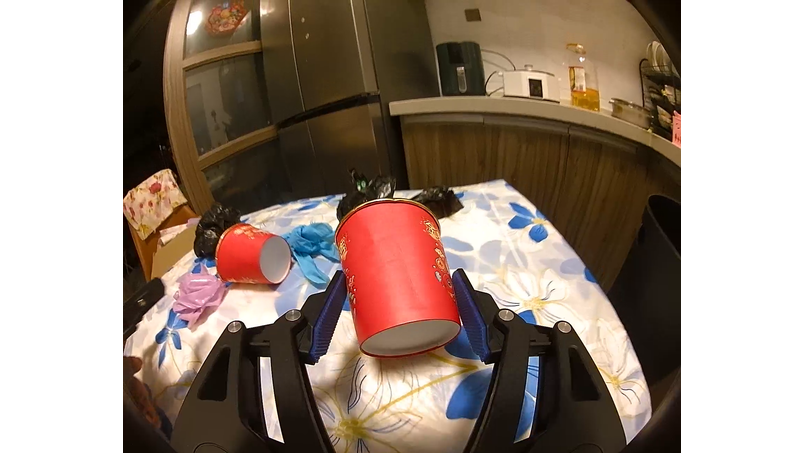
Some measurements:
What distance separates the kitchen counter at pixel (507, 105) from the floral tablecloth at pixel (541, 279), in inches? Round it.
23 inches.

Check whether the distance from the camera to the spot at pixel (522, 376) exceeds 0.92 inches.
Yep.

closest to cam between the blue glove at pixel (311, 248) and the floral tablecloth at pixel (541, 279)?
The floral tablecloth.

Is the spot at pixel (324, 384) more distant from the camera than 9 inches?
Nope.

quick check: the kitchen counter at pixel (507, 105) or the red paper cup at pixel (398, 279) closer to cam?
The red paper cup.

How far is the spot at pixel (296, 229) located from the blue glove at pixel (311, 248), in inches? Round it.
1 inch.

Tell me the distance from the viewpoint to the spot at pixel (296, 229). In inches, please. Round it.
9 inches.

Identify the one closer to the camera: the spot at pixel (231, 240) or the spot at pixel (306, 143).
The spot at pixel (231, 240).

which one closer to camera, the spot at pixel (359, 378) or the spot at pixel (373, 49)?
The spot at pixel (359, 378).

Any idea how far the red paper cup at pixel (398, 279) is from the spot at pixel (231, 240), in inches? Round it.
8 inches.

